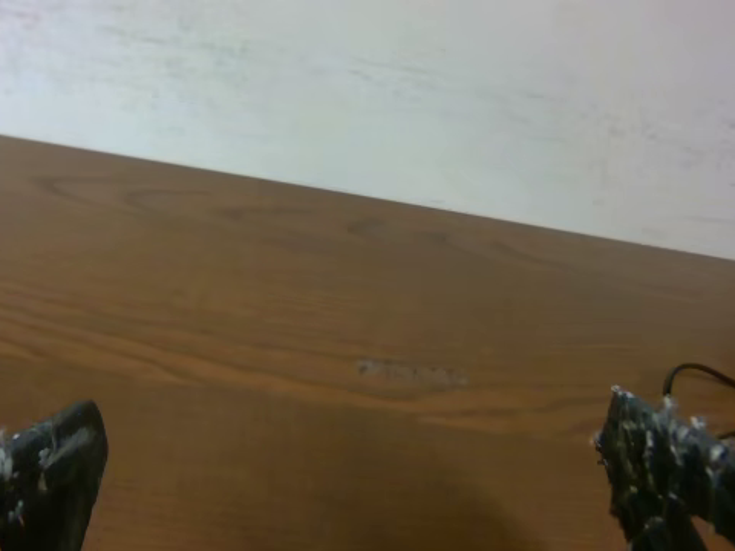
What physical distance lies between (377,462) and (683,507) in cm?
23.1

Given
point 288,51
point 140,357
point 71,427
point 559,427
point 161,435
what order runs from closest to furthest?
point 71,427
point 161,435
point 140,357
point 559,427
point 288,51

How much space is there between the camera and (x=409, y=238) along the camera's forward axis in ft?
1.764

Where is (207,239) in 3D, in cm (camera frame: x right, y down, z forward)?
(-15.1, -3.4, 46.2)

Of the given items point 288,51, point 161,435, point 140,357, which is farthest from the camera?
point 288,51

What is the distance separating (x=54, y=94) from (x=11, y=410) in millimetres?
424

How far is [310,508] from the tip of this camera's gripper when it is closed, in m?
0.187

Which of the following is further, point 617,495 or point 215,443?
point 215,443

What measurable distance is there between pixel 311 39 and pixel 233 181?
0.180 metres

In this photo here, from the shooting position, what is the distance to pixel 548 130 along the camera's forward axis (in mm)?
559

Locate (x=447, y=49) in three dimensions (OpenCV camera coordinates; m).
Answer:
(0.083, -0.233, 0.515)

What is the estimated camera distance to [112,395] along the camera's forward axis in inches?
11.50

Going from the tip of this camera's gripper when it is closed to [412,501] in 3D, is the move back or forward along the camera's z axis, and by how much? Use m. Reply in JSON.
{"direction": "forward", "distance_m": 0.179}

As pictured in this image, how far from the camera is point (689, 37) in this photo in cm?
51.1

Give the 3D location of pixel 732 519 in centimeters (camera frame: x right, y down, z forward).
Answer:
(4.8, 3.2, 6.7)

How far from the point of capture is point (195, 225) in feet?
1.563

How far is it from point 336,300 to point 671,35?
1.421 ft

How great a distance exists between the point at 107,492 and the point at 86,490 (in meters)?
0.191

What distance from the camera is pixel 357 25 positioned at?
503 mm

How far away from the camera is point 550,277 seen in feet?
1.711

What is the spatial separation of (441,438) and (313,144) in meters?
0.375

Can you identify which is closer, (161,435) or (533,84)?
(161,435)

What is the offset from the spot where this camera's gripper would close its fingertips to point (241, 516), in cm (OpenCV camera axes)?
(-5.9, 8.7, 15.2)

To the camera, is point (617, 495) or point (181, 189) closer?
point (617, 495)

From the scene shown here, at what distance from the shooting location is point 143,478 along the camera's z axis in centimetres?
25.3

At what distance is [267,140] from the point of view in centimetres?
56.7

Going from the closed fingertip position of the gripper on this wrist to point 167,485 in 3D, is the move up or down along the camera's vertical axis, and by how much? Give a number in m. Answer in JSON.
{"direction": "down", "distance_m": 0.075}
